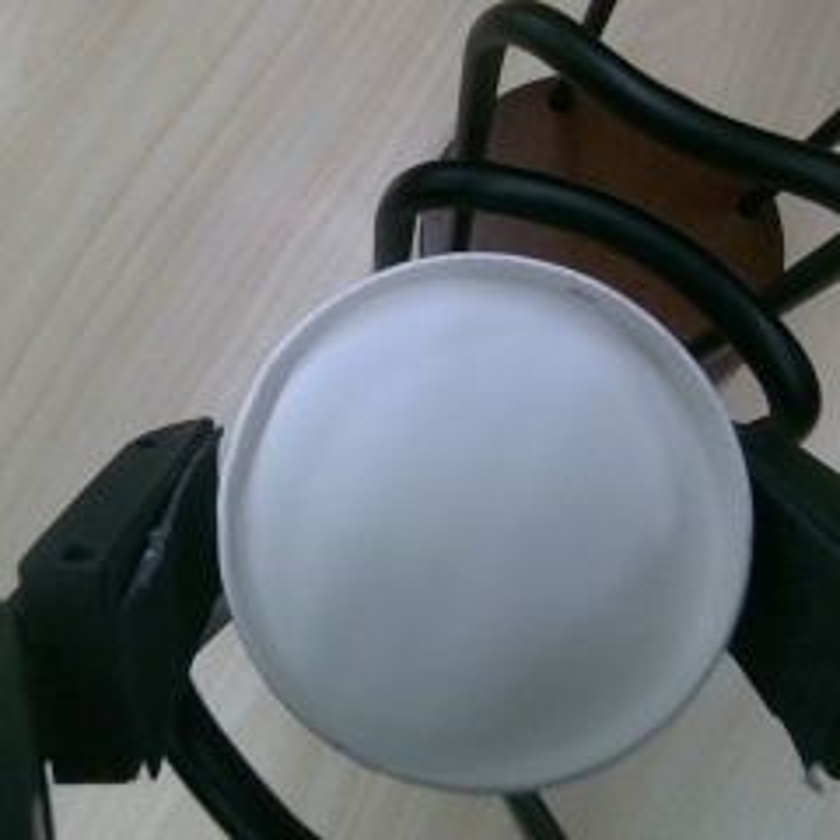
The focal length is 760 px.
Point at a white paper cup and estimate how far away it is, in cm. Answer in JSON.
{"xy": [484, 498], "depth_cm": 7.8}
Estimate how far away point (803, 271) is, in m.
0.13
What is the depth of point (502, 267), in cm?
7.9
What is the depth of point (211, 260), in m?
0.23
